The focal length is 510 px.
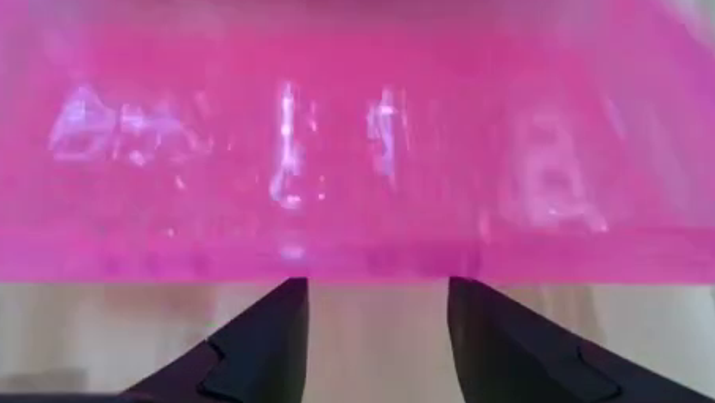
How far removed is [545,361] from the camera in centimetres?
6.9

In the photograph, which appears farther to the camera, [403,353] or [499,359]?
[403,353]

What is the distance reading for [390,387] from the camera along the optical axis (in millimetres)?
171

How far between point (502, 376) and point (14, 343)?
0.543 feet

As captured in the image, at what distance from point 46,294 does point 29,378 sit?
28mm

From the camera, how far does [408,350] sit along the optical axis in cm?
17.5

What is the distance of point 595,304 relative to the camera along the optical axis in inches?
7.22

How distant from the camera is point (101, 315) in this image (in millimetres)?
171

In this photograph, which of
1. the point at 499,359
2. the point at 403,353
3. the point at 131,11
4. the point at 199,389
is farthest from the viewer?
the point at 131,11

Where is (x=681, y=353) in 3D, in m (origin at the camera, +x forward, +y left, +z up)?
(0.180, -0.112, -0.053)

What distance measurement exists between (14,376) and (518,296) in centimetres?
17.5

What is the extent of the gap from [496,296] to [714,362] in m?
0.136

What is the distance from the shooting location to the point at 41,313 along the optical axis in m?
0.170

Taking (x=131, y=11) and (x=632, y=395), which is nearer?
(x=632, y=395)

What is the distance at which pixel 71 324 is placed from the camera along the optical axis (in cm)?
17.0

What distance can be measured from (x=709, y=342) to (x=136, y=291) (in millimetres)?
202

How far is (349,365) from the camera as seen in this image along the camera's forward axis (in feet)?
0.564

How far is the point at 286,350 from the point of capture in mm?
78

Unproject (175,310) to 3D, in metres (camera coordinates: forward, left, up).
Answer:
(0.174, 0.063, -0.038)

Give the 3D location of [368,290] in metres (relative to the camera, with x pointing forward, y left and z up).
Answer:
(0.180, -0.004, -0.031)

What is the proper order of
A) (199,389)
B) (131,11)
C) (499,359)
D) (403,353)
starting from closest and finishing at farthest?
(199,389) < (499,359) < (403,353) < (131,11)

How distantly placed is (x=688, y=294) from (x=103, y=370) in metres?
0.207
